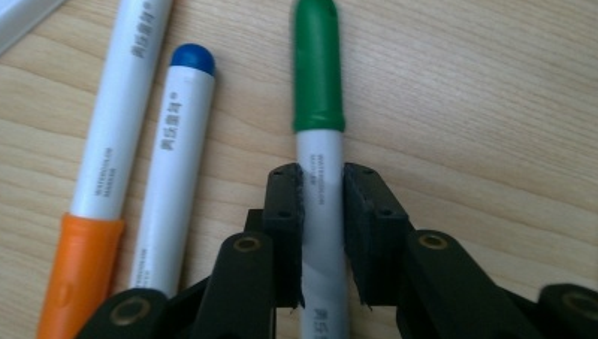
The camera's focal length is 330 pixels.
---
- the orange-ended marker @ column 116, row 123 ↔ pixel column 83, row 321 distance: 6 cm
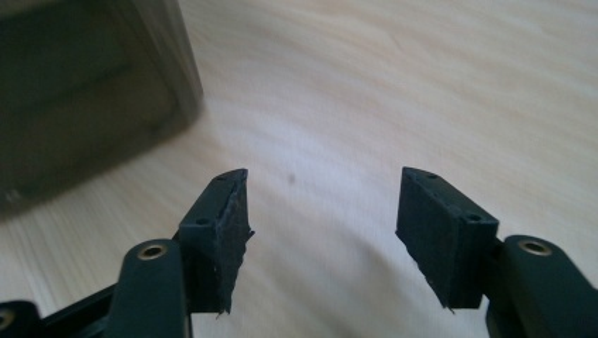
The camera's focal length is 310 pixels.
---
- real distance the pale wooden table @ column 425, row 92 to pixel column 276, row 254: 11 cm
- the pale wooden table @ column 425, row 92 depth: 16 cm
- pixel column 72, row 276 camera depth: 12 cm
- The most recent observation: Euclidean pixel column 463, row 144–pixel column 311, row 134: 7 cm
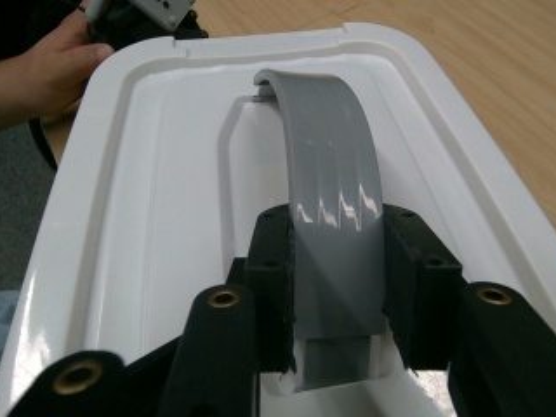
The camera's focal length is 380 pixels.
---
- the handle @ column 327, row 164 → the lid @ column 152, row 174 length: 14 cm
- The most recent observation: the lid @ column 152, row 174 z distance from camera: 23 cm
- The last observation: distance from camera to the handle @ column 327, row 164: 11 cm
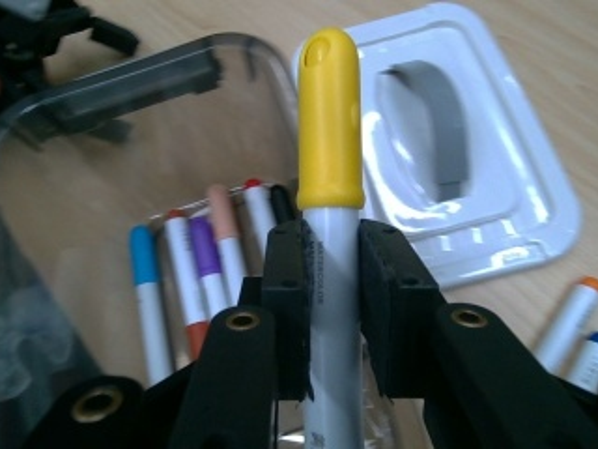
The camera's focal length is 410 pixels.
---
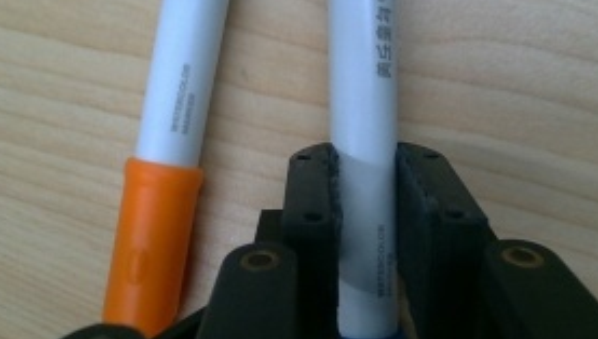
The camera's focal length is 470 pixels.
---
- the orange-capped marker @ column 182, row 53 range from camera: 10 cm
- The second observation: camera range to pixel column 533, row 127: 14 cm
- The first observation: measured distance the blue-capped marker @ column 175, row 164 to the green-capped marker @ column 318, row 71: 5 cm
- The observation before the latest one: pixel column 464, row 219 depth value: 29 cm
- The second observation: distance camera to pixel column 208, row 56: 19 cm
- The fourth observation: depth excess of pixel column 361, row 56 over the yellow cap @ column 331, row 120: 24 cm
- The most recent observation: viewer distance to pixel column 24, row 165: 13 cm
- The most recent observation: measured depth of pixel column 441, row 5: 11 cm
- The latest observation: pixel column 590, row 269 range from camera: 11 cm
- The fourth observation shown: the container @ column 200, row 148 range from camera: 28 cm
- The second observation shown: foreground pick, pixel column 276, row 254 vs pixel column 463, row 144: pixel column 276, row 254
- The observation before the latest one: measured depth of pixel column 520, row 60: 34 cm
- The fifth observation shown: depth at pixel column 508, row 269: 6 cm
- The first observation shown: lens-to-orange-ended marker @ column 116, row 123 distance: 10 cm
